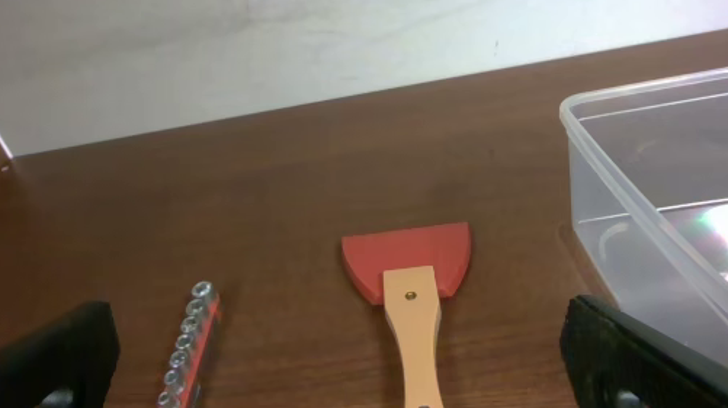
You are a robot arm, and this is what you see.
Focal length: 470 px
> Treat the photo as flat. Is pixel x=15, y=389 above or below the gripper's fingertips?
below
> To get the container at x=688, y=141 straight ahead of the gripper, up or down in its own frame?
down
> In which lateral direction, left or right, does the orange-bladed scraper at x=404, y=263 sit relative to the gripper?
right
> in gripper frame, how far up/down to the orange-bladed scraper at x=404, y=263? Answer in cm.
14.1 down
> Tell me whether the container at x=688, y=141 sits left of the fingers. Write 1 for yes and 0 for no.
0
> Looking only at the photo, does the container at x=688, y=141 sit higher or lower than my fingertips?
higher
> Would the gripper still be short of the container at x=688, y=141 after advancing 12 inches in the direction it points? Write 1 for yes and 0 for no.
0
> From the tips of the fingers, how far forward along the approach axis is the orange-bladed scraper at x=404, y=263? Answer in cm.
19.3
